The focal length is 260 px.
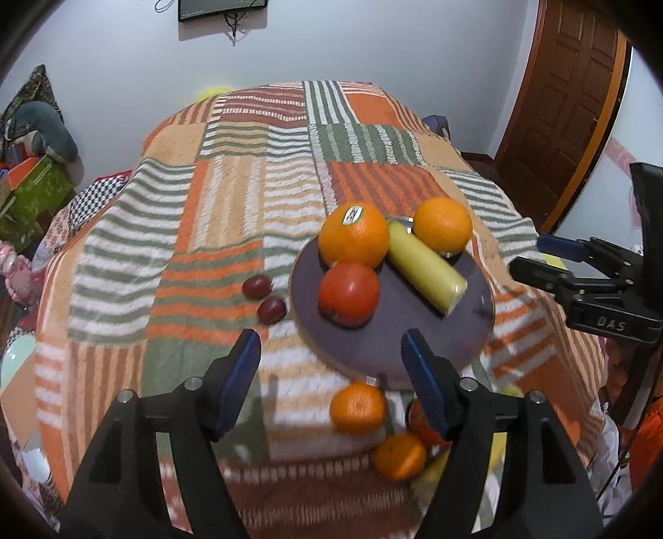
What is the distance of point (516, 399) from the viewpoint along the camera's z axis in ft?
0.207

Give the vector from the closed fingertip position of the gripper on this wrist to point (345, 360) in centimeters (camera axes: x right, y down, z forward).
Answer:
(1.0, 3.3, 4.5)

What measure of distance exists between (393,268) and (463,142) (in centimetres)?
197.7

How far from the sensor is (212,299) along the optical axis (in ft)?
0.722

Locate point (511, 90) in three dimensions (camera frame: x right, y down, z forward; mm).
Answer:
(1437, -1415, 1274)

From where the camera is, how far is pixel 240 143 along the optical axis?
0.377 m

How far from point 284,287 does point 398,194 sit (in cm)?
20.6

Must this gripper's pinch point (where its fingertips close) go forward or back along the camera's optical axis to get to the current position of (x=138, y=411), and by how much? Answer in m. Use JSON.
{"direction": "back", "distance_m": 0.076}

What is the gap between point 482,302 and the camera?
0.213 m

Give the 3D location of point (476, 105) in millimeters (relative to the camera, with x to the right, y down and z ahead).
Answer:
(1073, -1207, 1391)

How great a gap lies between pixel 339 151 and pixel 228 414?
428 millimetres

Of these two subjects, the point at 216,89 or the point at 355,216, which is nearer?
the point at 355,216

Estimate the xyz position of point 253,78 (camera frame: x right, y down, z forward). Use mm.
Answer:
(-382, -912, 939)

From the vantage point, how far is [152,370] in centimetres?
15.6

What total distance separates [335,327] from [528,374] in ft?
0.645

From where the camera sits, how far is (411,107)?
1318 mm

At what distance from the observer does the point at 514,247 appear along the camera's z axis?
0.983 feet

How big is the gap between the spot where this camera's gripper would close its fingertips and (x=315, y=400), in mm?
71

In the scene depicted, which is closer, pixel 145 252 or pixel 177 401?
pixel 177 401

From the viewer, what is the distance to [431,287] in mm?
210

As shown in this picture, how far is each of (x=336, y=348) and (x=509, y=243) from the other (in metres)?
0.292

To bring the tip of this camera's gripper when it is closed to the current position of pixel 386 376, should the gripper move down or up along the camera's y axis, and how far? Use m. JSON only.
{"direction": "down", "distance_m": 0.043}

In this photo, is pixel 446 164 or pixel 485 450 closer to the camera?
pixel 485 450

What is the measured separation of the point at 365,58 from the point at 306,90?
0.861m

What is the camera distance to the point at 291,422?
153mm

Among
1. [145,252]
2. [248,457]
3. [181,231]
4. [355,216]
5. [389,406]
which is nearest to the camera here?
[248,457]

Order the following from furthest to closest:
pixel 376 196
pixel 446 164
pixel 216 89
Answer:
1. pixel 216 89
2. pixel 446 164
3. pixel 376 196
